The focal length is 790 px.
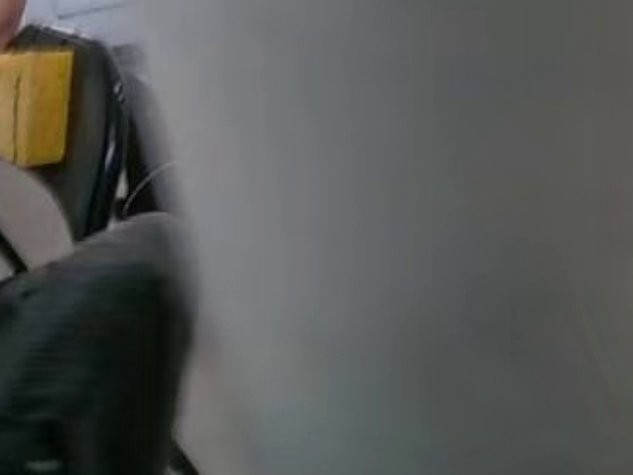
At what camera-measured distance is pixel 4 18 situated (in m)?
0.955

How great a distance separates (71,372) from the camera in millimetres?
69

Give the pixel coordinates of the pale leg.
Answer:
(458, 148)

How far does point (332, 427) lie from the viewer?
2.61 inches

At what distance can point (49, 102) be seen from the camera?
0.921m

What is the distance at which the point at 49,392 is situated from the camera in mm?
67

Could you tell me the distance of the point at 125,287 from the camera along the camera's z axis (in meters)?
0.076
